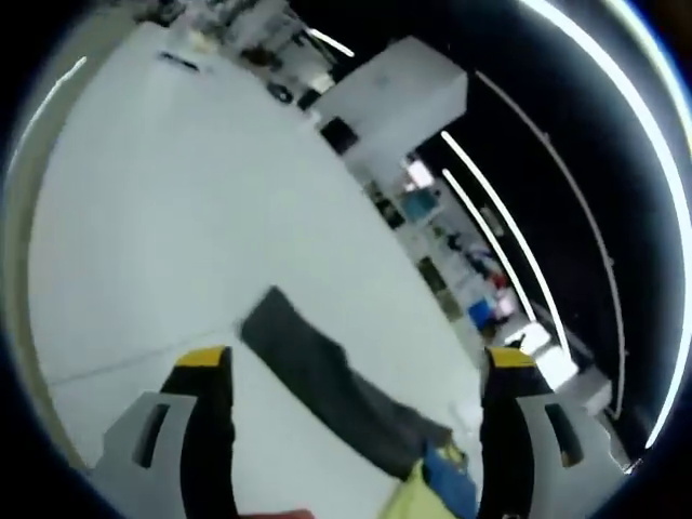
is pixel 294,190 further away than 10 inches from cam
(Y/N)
Y
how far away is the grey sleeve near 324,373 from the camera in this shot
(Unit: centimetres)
23.7 centimetres
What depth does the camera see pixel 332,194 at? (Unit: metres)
0.675 metres
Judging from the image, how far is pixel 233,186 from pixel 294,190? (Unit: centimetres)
18.2 centimetres
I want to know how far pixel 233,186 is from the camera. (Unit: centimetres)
29.9 centimetres
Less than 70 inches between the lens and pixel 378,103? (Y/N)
N
